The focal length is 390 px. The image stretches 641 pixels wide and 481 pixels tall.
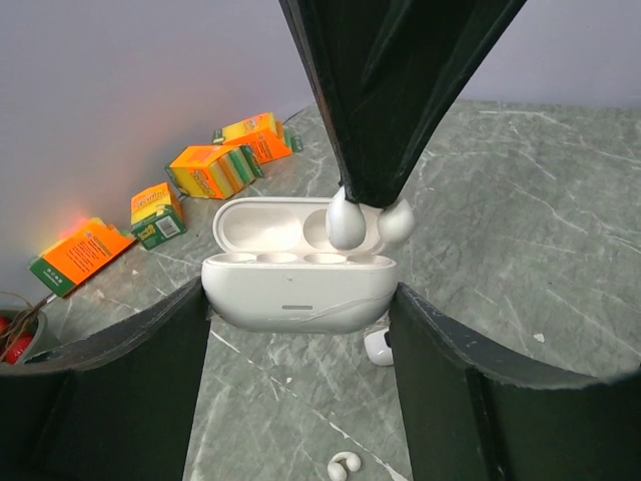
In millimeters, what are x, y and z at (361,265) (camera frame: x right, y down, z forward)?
(14, 7, 129)

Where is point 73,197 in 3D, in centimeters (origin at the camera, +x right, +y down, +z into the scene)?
(-42.0, -7.7, 66.5)

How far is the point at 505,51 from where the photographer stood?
66.1 cm

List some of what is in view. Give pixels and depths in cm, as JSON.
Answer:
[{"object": "open white charging case", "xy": [270, 236], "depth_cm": 15.1}, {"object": "white earbud", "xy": [346, 222], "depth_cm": 12.6}]

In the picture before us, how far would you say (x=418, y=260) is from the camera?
18.54 inches

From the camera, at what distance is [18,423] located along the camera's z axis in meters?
0.054

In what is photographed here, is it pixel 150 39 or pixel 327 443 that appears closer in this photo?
pixel 327 443

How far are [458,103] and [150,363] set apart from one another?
74.6cm

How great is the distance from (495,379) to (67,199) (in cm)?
75.8

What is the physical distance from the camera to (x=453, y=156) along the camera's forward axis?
0.602 m

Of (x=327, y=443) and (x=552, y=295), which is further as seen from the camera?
(x=552, y=295)

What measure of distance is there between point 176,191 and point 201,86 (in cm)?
20.8

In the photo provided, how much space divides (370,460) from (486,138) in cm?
49.9

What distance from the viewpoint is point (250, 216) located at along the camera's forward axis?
5.94 inches

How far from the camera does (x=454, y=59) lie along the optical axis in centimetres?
10.2

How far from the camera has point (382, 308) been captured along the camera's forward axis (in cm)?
13.1

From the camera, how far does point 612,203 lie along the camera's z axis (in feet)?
1.465

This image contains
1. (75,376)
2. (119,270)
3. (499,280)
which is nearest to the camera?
(75,376)
